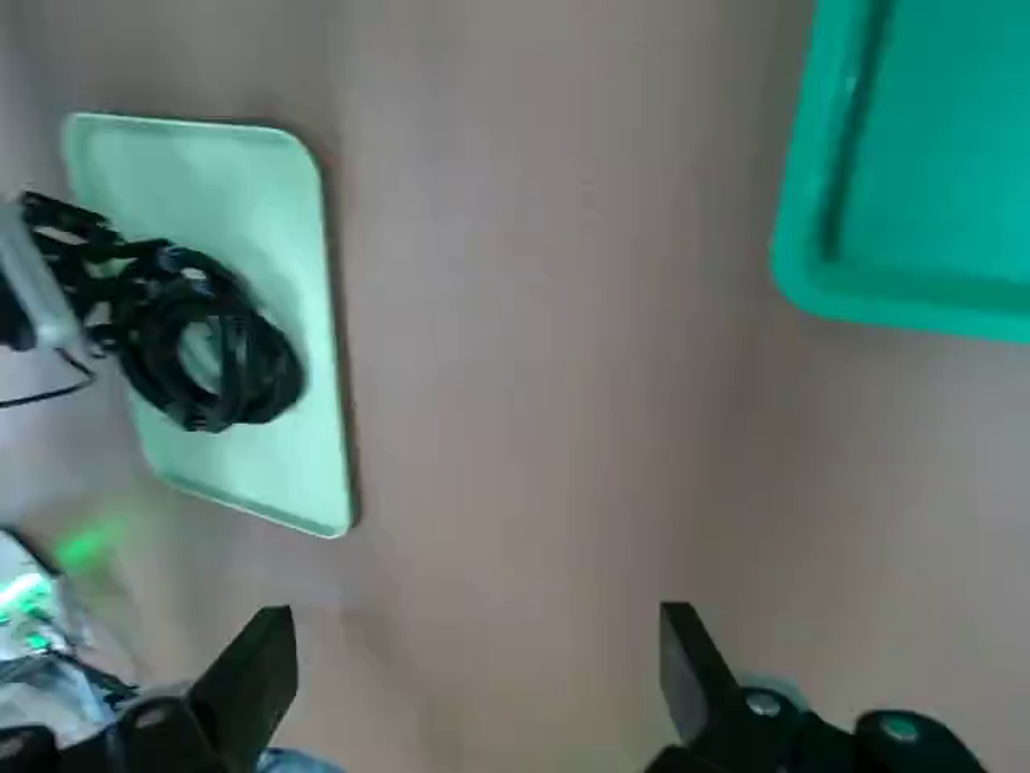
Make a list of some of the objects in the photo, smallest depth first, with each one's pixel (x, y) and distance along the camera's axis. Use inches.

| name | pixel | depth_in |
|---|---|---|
| green plastic tray | [905, 198] | 13.2 |
| light green tray | [250, 198] | 19.5 |
| black coiled cable | [153, 300] | 21.0 |

